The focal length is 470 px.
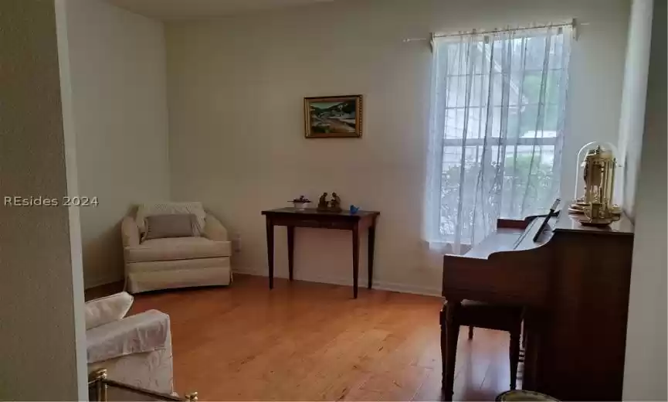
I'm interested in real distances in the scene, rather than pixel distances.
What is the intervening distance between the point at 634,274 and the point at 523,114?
226cm

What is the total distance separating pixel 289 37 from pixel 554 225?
9.86 ft

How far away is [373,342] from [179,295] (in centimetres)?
186

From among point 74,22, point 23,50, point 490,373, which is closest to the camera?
point 23,50

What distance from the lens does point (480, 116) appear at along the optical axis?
362 centimetres

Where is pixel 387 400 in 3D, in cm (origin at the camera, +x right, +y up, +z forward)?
(25, -93, 218)

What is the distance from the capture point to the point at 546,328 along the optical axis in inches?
75.7

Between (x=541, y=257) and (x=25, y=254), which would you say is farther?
(x=541, y=257)

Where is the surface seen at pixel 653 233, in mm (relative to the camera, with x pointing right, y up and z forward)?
(992, -102, 1446)

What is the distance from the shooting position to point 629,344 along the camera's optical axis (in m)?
1.50

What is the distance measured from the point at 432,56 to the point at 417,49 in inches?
6.1

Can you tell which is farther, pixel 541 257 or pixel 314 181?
pixel 314 181

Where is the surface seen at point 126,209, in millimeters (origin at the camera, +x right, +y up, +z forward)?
(-2020, -86, 4531)

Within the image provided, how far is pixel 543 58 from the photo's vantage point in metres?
3.41

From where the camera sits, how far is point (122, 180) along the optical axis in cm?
447

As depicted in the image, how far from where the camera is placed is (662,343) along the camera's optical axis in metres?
1.44

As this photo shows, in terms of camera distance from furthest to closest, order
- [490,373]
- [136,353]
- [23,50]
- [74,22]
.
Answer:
[74,22], [490,373], [136,353], [23,50]

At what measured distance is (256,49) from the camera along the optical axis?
175 inches

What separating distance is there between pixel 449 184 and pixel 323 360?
73.5 inches

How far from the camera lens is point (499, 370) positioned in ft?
8.21

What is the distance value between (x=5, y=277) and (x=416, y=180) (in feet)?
10.3

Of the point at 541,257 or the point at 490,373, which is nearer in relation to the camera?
the point at 541,257

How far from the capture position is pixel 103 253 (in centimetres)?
433
